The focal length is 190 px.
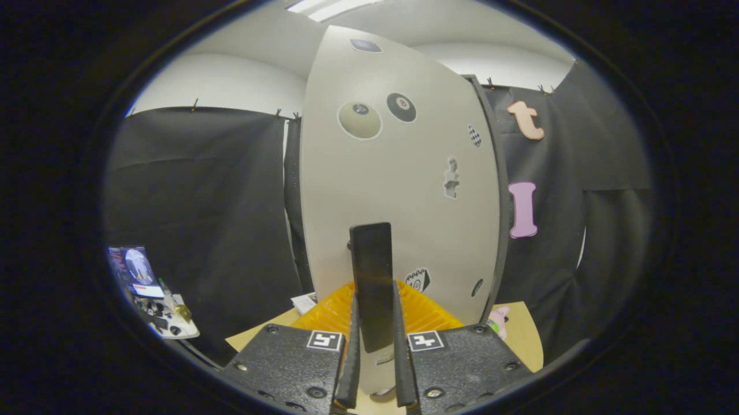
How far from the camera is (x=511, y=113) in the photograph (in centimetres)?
62.9

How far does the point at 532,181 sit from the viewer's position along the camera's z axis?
634 millimetres

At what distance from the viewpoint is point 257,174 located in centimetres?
96.6

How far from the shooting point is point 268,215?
1023 mm

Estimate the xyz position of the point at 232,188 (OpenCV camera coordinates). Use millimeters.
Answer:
(-819, -139, 828)

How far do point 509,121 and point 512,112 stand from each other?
0.259 ft

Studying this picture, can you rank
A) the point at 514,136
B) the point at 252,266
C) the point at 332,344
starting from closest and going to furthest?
the point at 332,344 < the point at 514,136 < the point at 252,266

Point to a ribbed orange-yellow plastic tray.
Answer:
(427, 314)

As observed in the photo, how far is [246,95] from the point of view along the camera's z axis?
0.903 metres

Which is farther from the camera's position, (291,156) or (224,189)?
(291,156)

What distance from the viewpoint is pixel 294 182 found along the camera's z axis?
108.1 cm

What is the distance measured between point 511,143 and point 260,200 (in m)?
1.440

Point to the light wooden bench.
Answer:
[528, 334]

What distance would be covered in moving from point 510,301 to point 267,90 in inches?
98.33

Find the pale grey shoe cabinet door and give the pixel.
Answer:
(398,196)

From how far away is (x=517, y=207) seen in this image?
67.5cm

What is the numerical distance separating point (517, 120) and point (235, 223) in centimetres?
166.7

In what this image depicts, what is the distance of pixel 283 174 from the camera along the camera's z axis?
1.122m

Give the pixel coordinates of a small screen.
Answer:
[135,270]

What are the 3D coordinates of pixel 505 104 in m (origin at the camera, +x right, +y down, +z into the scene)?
(0.700, -0.648, 0.633)

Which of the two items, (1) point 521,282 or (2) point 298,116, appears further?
(2) point 298,116
